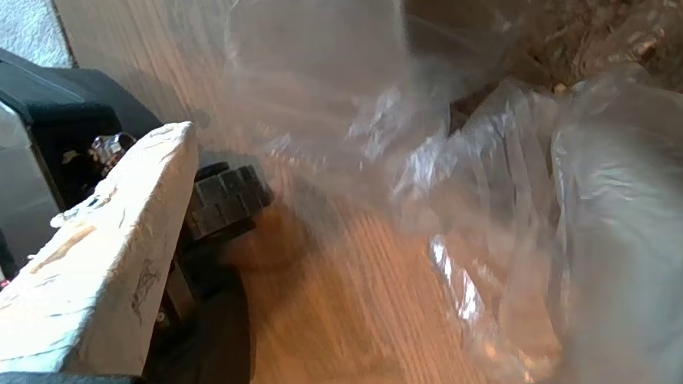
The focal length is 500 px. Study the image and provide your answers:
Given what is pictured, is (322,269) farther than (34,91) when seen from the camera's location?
Yes

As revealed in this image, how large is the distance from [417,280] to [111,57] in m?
0.486

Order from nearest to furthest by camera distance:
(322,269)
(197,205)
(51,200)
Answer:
(51,200)
(197,205)
(322,269)

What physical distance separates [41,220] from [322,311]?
320 millimetres

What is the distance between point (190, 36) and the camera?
0.592 m

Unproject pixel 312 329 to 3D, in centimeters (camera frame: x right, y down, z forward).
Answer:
(-3.6, 16.8, 60.7)

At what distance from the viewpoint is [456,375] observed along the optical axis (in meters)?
0.516

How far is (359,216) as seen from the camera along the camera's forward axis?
1.786 ft

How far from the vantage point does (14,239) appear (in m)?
0.403

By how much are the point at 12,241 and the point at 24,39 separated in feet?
1.459

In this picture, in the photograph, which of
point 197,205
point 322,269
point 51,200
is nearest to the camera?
point 51,200

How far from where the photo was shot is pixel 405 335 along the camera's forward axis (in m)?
0.540

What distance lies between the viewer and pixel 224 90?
1.931 feet

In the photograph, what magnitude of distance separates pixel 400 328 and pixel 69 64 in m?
0.564

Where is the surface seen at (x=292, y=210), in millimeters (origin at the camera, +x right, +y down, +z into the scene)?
(-59, 21, 585)

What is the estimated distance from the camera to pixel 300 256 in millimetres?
593

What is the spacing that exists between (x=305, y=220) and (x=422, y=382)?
219mm

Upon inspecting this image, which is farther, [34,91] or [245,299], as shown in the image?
[245,299]

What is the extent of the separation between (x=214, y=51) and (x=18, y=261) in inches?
12.08

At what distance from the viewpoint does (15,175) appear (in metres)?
0.382

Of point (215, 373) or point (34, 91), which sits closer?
point (34, 91)

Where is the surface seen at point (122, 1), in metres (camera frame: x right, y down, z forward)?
(-0.282, -0.244, 0.620)

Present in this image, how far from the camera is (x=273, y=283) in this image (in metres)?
0.620
